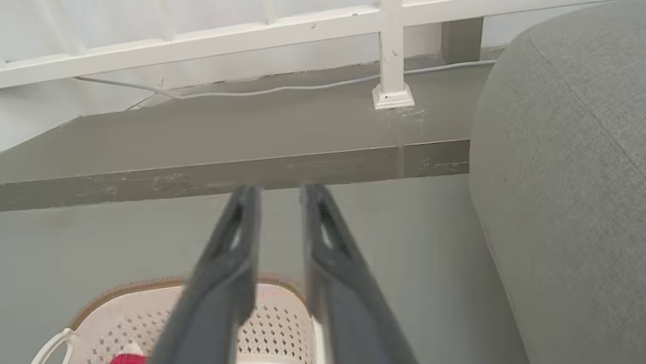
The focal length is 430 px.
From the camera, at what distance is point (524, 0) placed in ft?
2.370

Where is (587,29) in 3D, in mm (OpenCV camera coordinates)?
(238, -139, 410)

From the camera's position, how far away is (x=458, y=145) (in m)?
0.743

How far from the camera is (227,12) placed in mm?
973

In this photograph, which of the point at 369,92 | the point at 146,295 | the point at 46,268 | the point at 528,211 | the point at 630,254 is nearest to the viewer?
the point at 630,254

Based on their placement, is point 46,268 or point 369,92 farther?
point 369,92

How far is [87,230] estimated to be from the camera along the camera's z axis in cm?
77.6

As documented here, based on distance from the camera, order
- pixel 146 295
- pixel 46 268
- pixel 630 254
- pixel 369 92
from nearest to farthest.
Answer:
pixel 630 254 → pixel 146 295 → pixel 46 268 → pixel 369 92

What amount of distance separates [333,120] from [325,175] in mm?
117

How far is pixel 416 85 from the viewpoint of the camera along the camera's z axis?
89.4 centimetres

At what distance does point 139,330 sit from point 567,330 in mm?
435

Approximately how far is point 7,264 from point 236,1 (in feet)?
2.403

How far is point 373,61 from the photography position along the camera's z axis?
103.6 cm

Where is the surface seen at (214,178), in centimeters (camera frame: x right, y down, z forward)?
(-20.6, -0.6, 78.9)

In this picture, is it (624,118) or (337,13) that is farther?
(337,13)

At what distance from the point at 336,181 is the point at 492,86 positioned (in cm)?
34.8

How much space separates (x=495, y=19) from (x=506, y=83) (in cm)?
58.2

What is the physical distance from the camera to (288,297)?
0.475m

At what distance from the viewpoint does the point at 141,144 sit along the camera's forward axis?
85.1 cm

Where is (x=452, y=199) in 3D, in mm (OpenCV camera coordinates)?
(209, 28, 736)

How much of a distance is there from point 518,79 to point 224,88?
0.727m

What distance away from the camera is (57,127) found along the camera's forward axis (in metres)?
0.961
